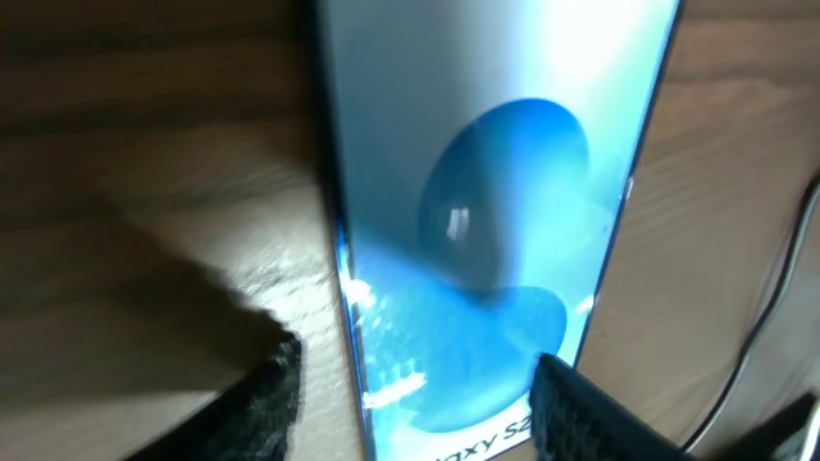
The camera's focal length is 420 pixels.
- In the image from the wrist camera, what shift lines the gripper up on the phone?
A) right by 0.015m, up by 0.062m B) right by 0.015m, down by 0.062m
- A
